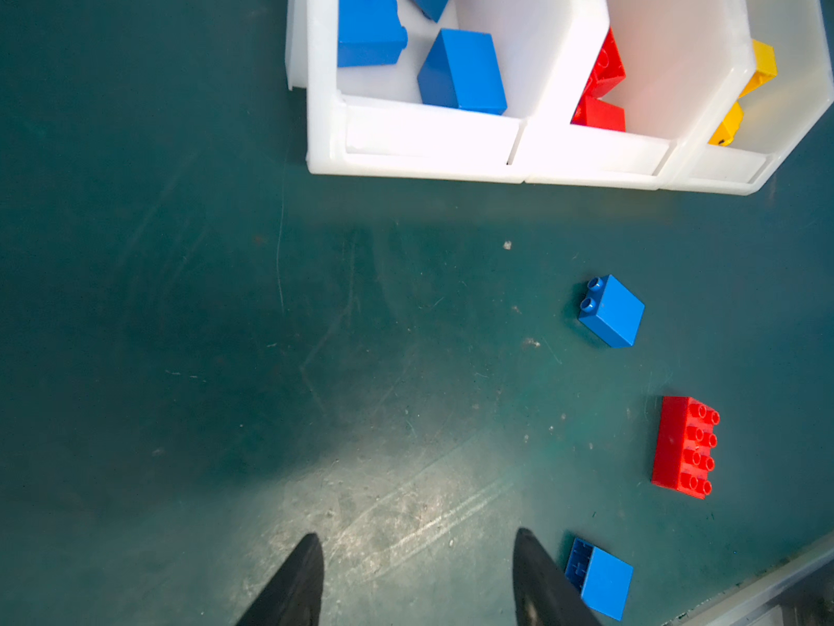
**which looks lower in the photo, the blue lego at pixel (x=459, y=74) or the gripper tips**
The gripper tips.

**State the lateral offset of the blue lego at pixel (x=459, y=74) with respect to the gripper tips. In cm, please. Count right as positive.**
+2.4

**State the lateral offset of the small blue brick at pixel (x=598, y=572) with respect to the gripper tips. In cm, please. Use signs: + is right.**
+11.4

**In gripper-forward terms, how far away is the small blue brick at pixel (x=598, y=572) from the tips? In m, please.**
0.069

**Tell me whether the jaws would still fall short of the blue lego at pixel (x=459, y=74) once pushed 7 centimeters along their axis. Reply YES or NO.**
YES.

